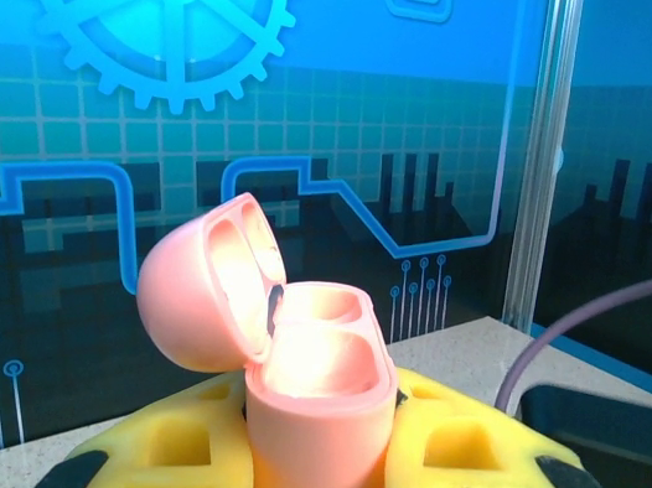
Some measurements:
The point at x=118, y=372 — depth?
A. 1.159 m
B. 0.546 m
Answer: B
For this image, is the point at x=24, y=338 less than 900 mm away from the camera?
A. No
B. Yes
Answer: B
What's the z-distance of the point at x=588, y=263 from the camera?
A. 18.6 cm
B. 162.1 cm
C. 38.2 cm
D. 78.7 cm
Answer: D
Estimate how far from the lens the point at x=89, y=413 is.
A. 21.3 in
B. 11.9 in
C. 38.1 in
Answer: A
